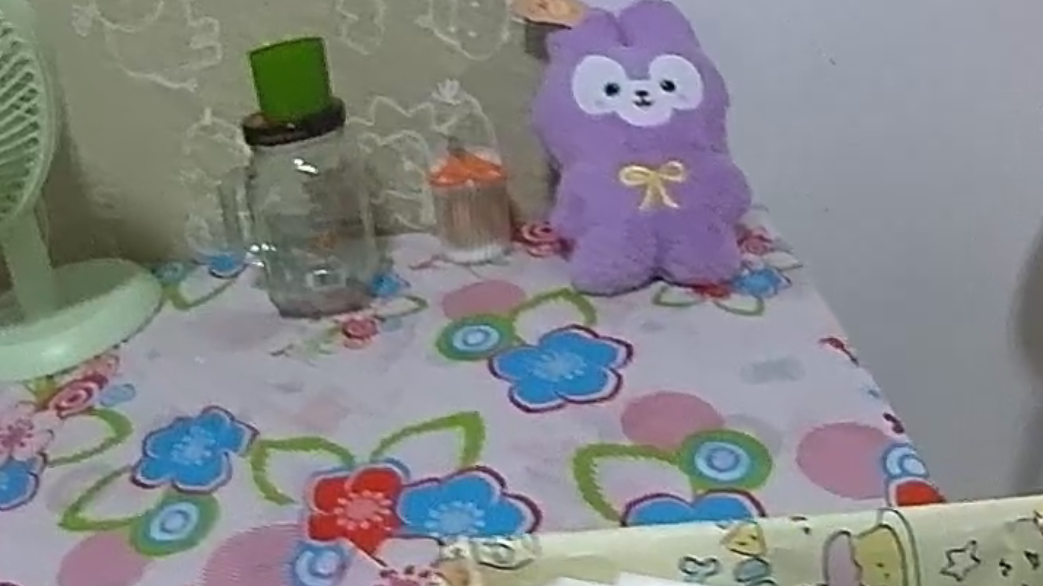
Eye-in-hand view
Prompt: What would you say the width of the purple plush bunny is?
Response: 4.8 inches.

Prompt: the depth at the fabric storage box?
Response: 10.4 inches.

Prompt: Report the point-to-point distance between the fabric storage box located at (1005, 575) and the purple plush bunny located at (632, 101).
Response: 16.8 inches.

